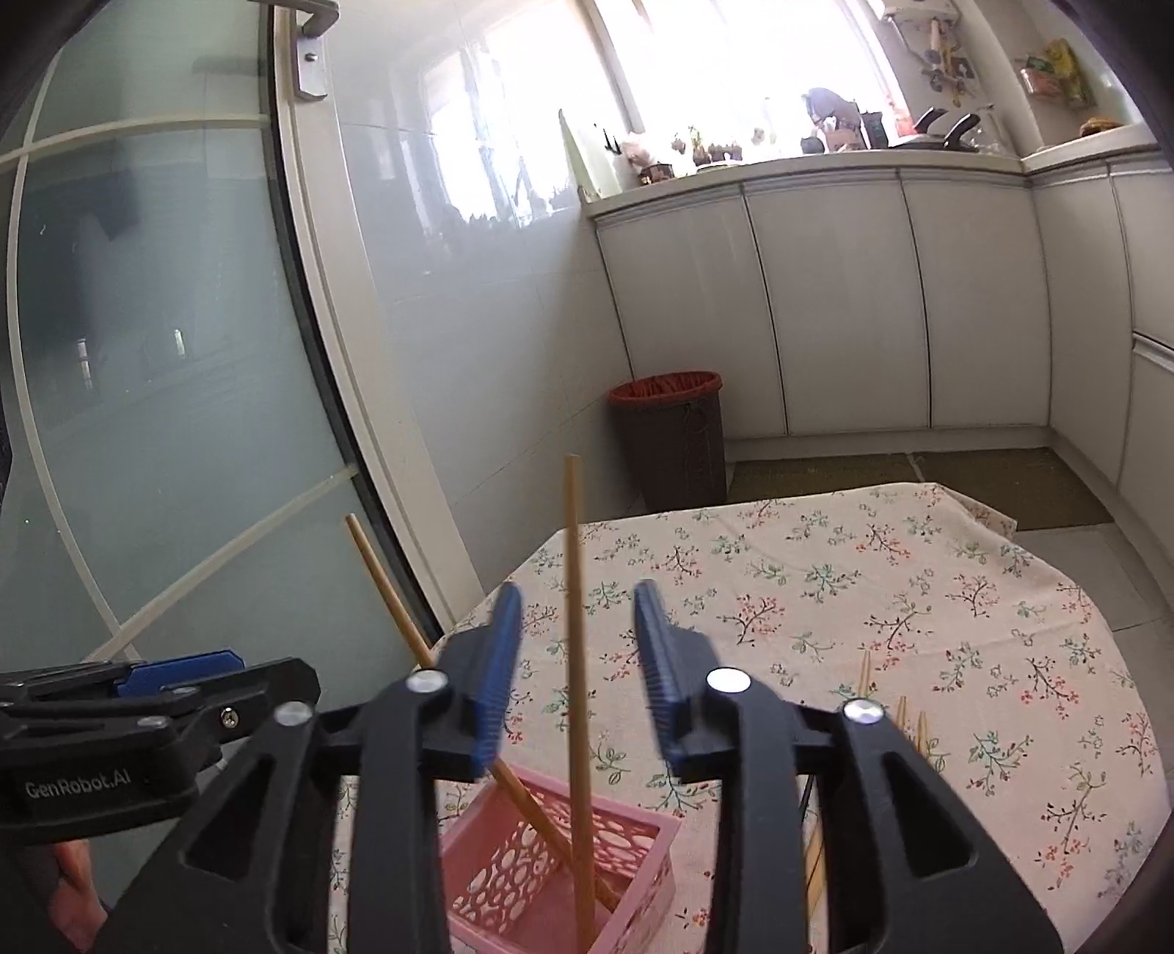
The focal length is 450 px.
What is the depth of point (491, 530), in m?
0.69
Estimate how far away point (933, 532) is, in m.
0.34
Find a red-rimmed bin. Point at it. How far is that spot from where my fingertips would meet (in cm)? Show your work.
Where the fingertips would meet: at (582, 611), depth ~ 12.9 cm
Red-rimmed bin: at (666, 415), depth ~ 92.0 cm
Ahead = object depth - fingertip depth = 92.0 - 12.9 = 79.1 cm
Right of the fingertips ~ 18.2 cm
Down from the fingertips ~ -18.4 cm
Total distance = sqrt(ahead**2 + right**2 + down**2) = sqrt(79.1**2 + 18.2**2 + (-18.4)**2) = 83.2 cm
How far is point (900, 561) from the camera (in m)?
0.32
